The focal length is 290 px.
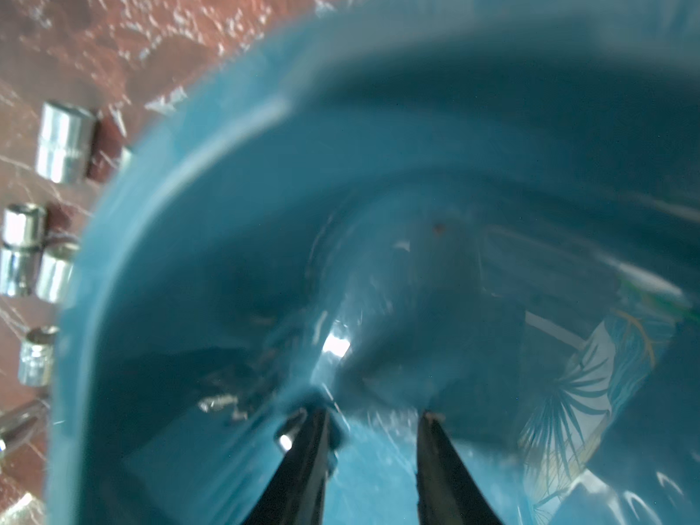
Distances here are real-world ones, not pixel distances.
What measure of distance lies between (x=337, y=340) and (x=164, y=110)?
0.093 m

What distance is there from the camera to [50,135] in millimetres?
105

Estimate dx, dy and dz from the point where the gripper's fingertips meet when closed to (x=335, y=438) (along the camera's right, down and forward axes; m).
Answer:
(-0.012, 0.009, 0.011)

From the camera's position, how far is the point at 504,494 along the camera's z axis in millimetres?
96

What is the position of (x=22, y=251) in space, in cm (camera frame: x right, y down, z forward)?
(-13.0, -0.4, 12.6)

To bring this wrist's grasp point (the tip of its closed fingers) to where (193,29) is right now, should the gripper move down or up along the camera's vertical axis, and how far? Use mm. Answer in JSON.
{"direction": "up", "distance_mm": 117}

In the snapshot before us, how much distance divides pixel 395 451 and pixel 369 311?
4.9 centimetres

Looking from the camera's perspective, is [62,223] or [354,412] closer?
[354,412]

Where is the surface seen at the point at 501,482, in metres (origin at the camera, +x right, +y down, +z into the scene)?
(0.050, 0.068, 0.095)

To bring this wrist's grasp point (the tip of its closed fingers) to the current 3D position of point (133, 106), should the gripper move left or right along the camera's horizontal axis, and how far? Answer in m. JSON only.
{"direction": "left", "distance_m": 0.081}

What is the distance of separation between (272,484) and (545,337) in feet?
0.260

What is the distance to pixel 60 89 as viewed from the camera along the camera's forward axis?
4.48 inches

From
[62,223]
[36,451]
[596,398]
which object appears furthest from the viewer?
[36,451]

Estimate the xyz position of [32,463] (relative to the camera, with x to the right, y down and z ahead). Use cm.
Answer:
(-17.4, 10.3, 17.5)

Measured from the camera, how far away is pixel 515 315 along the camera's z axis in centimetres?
8.3

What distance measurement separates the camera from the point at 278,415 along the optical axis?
0.380 feet

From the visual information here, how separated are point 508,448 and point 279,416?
3.20 inches

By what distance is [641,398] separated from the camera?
80 millimetres

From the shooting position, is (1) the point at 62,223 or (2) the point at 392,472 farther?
(1) the point at 62,223

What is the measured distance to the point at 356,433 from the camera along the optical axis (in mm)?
104

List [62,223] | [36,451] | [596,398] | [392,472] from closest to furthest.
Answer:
1. [596,398]
2. [392,472]
3. [62,223]
4. [36,451]

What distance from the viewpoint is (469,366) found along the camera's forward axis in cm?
8.9

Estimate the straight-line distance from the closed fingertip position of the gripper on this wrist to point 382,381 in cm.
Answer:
1.4

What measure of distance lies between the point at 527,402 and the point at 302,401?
0.075 meters

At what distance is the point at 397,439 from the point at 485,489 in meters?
0.033

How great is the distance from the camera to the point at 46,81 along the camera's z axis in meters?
0.115

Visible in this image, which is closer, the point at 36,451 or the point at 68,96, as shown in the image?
the point at 68,96
